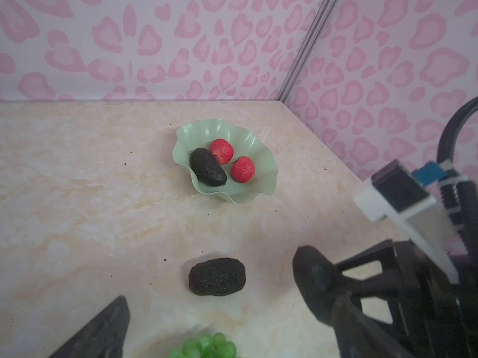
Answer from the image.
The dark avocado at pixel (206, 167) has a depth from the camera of 42.1 cm.
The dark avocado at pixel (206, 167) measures 5.1 cm across.
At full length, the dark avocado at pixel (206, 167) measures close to 8.4 cm.
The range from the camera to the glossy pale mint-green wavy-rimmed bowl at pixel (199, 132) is 47.7 cm.
